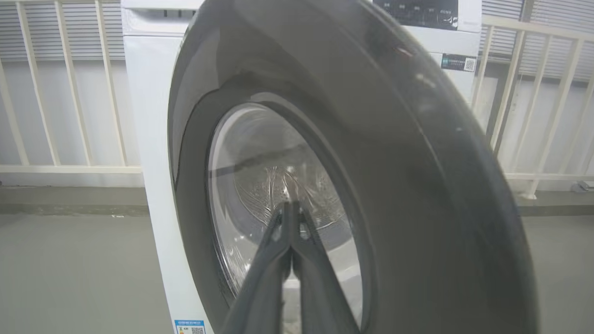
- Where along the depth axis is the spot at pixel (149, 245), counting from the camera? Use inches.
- 38.1 inches
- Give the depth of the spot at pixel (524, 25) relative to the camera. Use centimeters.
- 102.3 centimeters
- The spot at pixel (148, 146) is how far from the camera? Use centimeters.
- 40.0 centimeters
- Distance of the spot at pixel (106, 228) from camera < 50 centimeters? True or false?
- False
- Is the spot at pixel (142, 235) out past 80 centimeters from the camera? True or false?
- True
